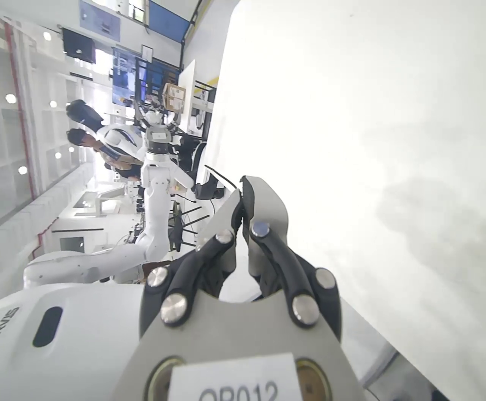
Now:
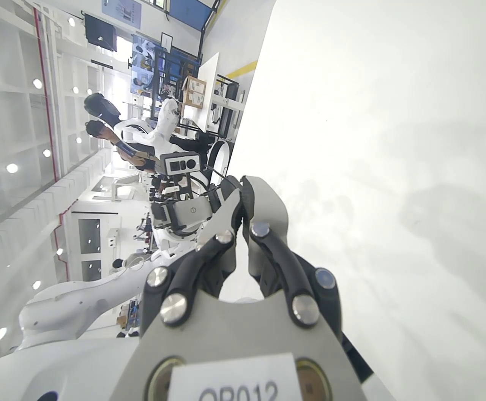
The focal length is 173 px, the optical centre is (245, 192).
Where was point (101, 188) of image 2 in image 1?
[84, 204]
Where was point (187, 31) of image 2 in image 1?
[167, 43]
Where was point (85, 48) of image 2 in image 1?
[63, 61]
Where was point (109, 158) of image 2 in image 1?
[92, 172]
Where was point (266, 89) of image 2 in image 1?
[229, 82]
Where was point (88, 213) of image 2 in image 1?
[70, 231]
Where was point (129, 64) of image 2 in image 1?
[110, 76]
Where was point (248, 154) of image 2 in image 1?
[220, 137]
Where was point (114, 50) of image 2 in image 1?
[94, 62]
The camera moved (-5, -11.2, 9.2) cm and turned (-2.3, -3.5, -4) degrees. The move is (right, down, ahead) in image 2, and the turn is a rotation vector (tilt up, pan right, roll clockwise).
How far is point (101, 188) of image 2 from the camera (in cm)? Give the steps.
Same point in image 1: (84, 204)
Lens distortion: too large to triangulate
Depth by eye ≈ 505.9 cm
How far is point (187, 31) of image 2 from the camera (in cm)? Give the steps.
Same point in image 1: (167, 43)
Lens distortion: small
Without the rotation = (167, 43) rotated by (2.3, 3.5, 4) degrees = (188, 29)
Shift in y = 29 - 31 = -2 px, too small to triangulate
Depth by eye ≈ 388.9 cm
